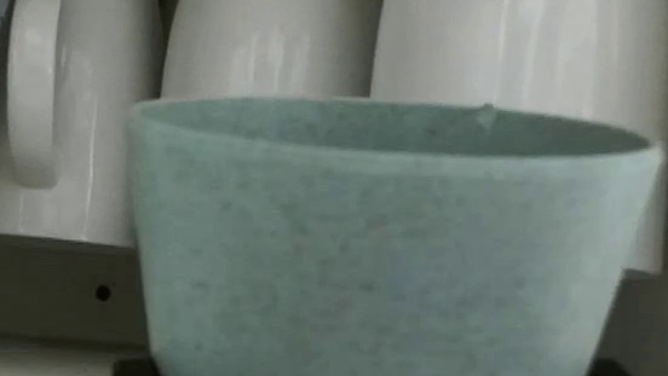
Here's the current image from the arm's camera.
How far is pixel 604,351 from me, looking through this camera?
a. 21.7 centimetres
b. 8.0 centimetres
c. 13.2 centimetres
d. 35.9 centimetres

d. 35.9 centimetres

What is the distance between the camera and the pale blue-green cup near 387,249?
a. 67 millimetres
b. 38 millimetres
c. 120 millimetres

c. 120 millimetres

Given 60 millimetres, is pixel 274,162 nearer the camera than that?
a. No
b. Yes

a. No

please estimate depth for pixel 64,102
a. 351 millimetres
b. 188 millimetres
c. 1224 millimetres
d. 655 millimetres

a. 351 millimetres

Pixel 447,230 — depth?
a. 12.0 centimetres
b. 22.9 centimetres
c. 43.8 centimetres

a. 12.0 centimetres

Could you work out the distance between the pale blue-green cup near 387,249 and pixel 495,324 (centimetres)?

2.0 centimetres.

